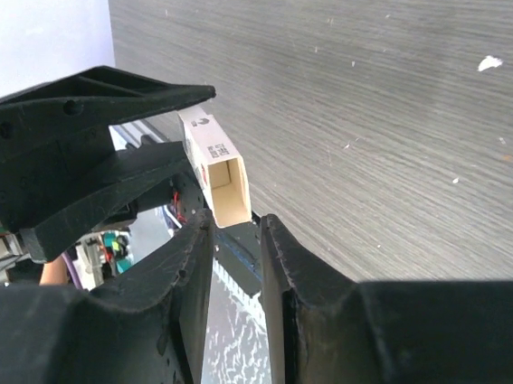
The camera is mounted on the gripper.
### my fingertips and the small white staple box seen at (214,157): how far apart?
0.026 meters

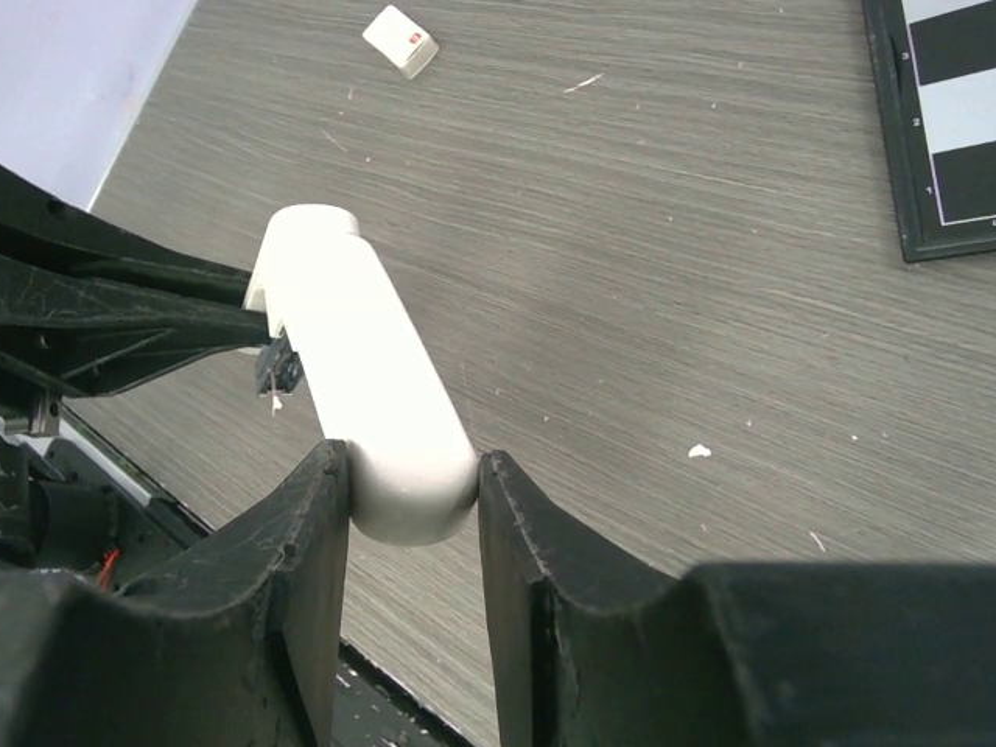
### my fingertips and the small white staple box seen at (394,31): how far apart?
0.432 meters

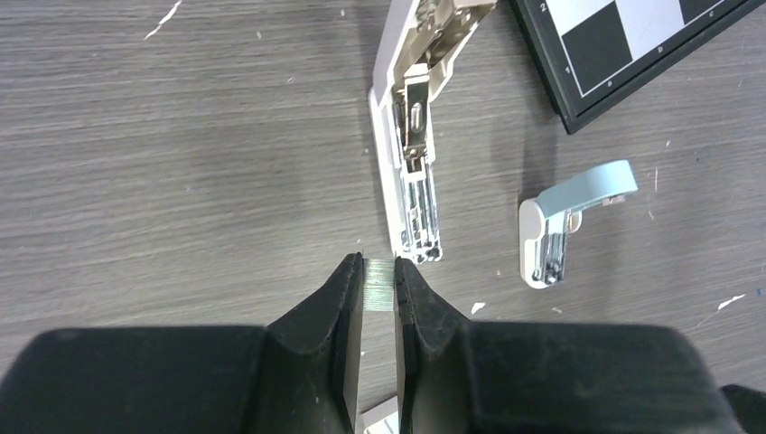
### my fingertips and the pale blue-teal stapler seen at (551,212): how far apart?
0.122 meters

